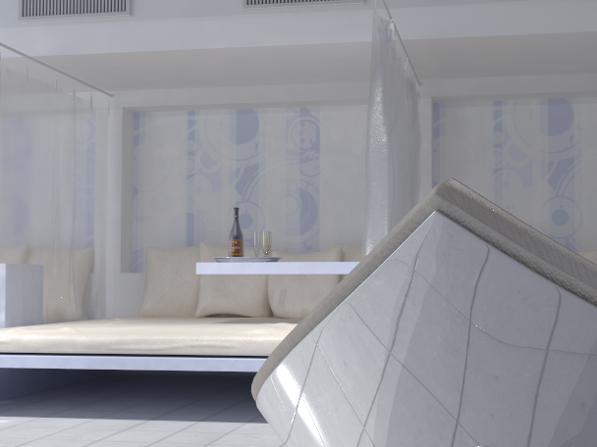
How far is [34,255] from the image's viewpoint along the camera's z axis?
5311 mm

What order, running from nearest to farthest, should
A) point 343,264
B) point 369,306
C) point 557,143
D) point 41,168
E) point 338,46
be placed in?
point 369,306 → point 343,264 → point 338,46 → point 41,168 → point 557,143

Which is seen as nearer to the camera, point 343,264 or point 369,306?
point 369,306

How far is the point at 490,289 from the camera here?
82cm

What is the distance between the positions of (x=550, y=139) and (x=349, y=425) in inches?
202

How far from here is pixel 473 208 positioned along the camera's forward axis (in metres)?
0.81

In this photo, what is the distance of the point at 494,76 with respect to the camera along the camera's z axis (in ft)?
18.8

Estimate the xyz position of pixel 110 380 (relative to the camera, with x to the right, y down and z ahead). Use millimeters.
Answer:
(-1211, 1020, 5726)

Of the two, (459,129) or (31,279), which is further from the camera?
(459,129)

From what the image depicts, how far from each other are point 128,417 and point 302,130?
8.82 ft

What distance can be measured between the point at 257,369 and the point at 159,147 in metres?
2.95

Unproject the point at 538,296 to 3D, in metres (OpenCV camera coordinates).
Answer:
(0.23, 0.07, 0.81)

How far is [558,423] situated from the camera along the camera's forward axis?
2.84ft

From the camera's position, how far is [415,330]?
0.89 meters

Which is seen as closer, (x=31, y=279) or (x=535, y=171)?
(x=31, y=279)

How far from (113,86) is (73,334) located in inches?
99.5

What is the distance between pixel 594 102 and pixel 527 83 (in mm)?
501

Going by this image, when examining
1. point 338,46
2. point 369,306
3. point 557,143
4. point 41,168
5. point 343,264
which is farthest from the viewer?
point 557,143

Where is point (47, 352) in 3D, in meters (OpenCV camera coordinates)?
(-1.17, 0.61, 4.17)

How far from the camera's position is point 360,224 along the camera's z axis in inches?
239

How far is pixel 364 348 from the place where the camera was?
0.94 meters

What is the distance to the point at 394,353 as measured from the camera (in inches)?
36.2

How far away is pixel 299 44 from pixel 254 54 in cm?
36
